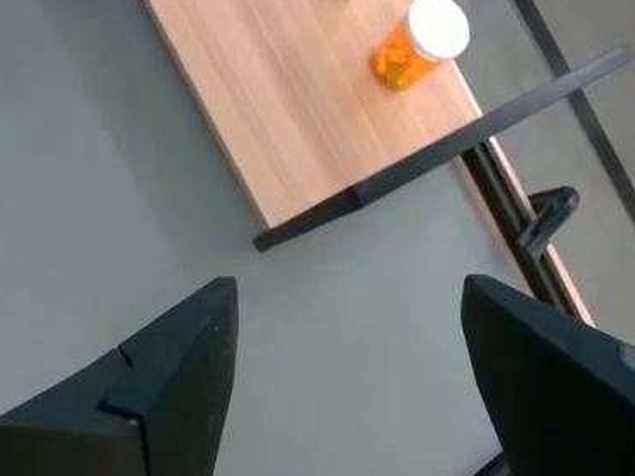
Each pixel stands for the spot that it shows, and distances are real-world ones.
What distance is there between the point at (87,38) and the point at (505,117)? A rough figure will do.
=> roughly 29 centimeters
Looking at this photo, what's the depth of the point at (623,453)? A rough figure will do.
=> roughly 6 centimeters
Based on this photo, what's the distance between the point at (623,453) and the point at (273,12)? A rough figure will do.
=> roughly 38 centimeters
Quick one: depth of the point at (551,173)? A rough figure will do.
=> roughly 154 centimeters
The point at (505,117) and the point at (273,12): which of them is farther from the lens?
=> the point at (273,12)
